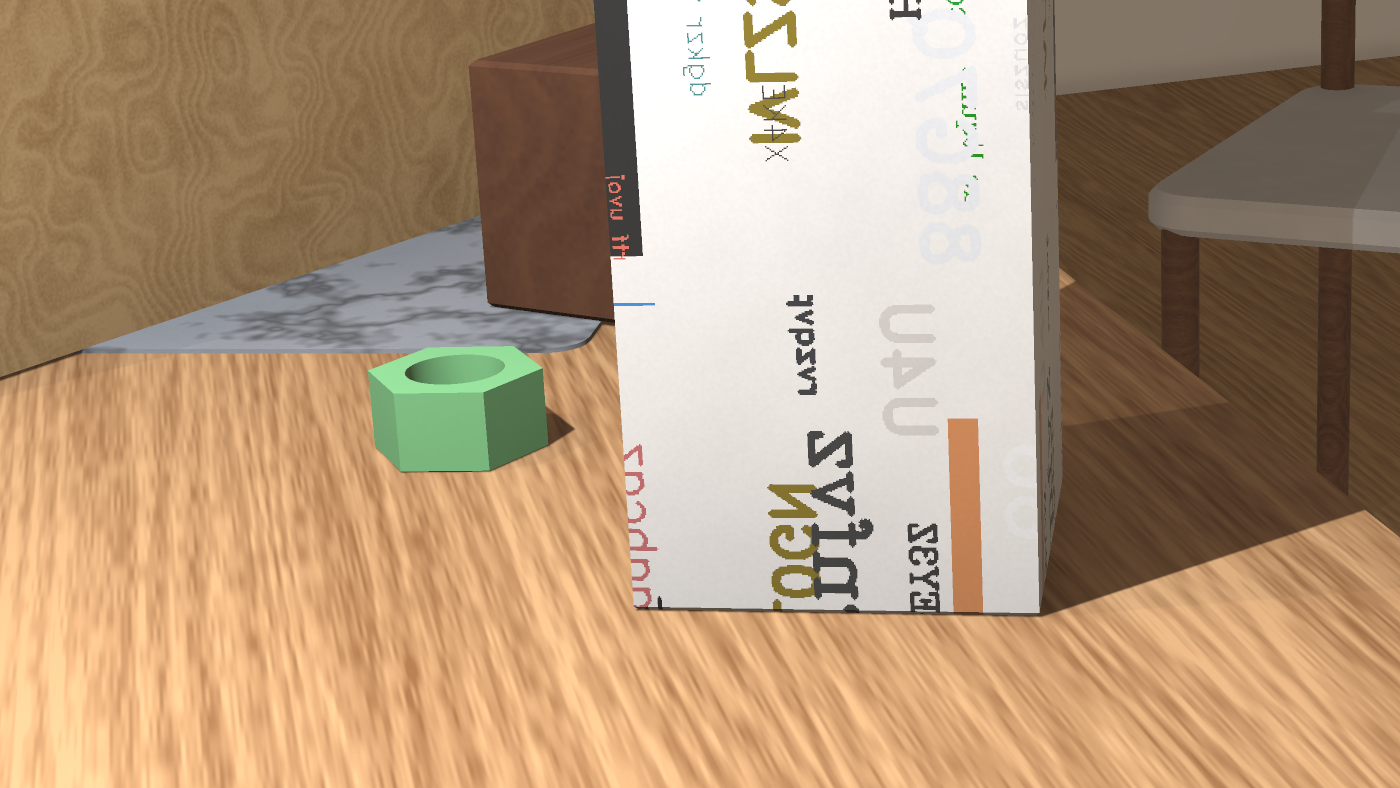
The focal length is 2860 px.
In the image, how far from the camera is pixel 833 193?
474 mm

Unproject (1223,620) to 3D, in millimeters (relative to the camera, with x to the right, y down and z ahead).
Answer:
(89, 38, 485)

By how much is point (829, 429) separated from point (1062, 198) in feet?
11.592

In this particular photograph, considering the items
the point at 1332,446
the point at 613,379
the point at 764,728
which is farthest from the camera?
the point at 1332,446

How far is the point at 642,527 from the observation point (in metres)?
0.499

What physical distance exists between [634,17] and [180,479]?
17.0cm

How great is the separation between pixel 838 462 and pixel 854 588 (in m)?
0.023

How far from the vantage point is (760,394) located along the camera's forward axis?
0.487 meters

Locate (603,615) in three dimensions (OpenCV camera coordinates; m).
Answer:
(-0.017, 0.039, 0.503)

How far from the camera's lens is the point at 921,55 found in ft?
1.524

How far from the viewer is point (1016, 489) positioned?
1.589 ft

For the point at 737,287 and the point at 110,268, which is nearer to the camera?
the point at 737,287

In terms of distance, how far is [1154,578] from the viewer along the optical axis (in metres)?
0.505

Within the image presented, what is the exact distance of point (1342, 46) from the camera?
2.380 metres

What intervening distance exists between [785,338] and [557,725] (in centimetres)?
7.7

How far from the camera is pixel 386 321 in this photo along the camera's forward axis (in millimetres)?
688

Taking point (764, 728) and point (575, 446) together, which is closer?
point (764, 728)
